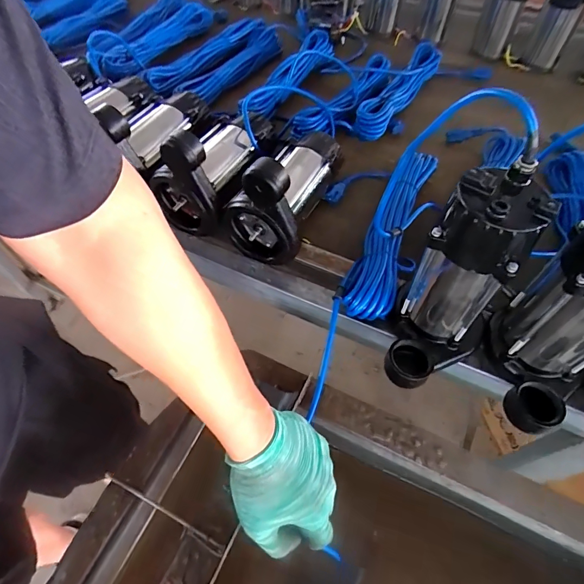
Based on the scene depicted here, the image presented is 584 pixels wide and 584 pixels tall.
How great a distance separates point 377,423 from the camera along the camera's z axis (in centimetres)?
48.0

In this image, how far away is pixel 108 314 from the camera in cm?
27.9

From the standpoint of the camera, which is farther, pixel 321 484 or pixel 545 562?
pixel 545 562

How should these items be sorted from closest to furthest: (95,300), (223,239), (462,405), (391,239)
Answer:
1. (95,300)
2. (391,239)
3. (223,239)
4. (462,405)

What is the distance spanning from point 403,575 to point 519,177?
545 millimetres

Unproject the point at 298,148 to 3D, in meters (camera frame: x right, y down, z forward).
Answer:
(0.010, -0.233, 0.641)

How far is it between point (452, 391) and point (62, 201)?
4.290 feet

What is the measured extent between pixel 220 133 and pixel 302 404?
1.543ft

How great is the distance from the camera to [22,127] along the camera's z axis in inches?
7.85

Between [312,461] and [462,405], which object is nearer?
[312,461]

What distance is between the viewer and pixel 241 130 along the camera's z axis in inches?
25.67

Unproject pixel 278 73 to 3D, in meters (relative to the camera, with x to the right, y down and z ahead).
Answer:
(-0.032, -0.501, 0.902)

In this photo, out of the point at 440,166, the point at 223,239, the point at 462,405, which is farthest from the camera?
the point at 462,405

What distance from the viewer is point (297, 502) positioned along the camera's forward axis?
1.186ft

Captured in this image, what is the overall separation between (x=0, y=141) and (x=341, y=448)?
49.9cm

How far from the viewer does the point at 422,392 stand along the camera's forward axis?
132.0cm

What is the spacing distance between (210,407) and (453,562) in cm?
47.8

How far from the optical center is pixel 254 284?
60.2 cm

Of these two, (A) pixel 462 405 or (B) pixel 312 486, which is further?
(A) pixel 462 405

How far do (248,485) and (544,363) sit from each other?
1.231 ft

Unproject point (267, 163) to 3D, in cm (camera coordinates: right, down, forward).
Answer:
(-3.0, -16.2, 49.5)

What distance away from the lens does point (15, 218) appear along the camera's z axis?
22.3 centimetres

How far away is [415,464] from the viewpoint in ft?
1.514
